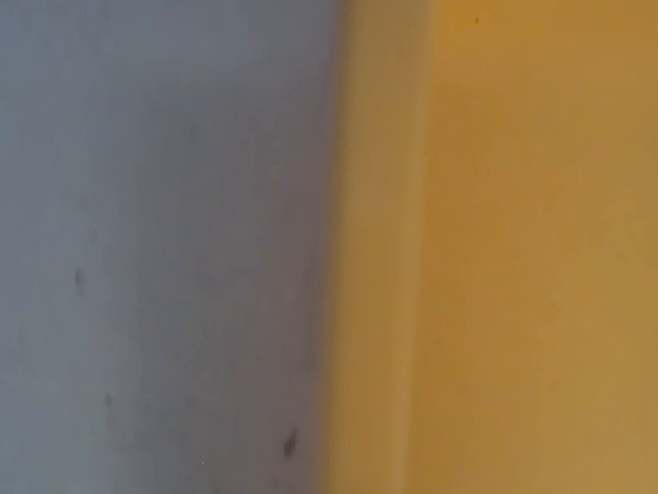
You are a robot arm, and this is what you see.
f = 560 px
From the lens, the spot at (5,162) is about 13cm away.
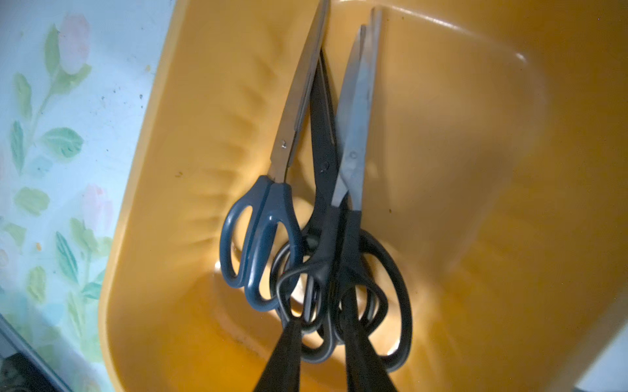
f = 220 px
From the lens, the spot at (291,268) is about 11cm away.
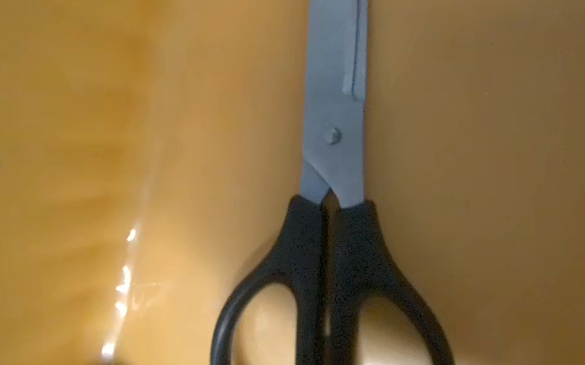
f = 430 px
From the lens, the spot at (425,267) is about 12cm away.
